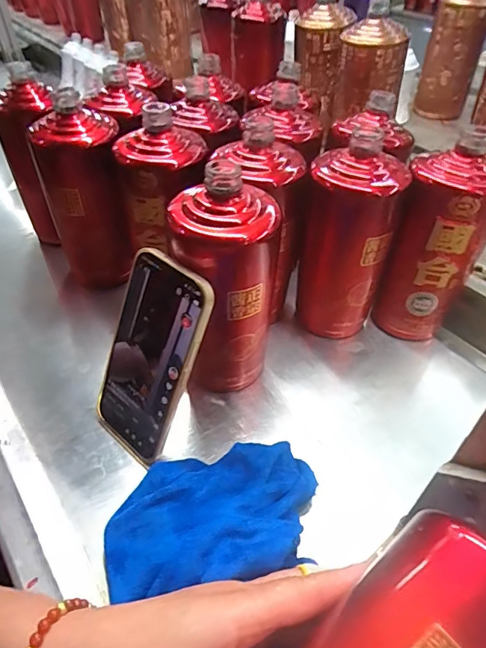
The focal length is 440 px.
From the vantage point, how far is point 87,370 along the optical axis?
42.8cm

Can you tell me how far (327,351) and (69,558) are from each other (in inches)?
11.34

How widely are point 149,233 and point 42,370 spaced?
0.167 meters

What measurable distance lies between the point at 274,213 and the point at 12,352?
302 mm

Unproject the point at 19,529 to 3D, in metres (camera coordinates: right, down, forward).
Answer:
(-0.160, 0.147, 0.317)

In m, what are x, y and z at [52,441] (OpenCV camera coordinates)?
(-0.160, 0.099, 0.373)

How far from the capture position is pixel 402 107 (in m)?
0.686

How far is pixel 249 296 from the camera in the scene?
333 millimetres

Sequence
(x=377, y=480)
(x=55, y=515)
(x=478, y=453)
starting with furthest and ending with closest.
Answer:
(x=377, y=480)
(x=55, y=515)
(x=478, y=453)

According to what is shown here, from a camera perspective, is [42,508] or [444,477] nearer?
[444,477]

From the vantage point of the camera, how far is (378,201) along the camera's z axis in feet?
1.173

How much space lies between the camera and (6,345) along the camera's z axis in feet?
1.479

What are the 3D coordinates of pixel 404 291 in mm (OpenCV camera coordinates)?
(155, -31, 424)

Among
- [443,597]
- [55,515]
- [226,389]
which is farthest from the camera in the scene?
[226,389]

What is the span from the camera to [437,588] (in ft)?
0.633

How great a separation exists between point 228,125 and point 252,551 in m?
0.382

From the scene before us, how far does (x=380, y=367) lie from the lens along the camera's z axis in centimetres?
43.9

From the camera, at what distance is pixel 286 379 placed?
0.430 m

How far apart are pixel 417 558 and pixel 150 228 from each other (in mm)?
335

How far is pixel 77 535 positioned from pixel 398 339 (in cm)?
34.4

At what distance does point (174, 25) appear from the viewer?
2.689 ft

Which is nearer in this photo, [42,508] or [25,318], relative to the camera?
[42,508]

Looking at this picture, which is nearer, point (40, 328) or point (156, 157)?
point (156, 157)
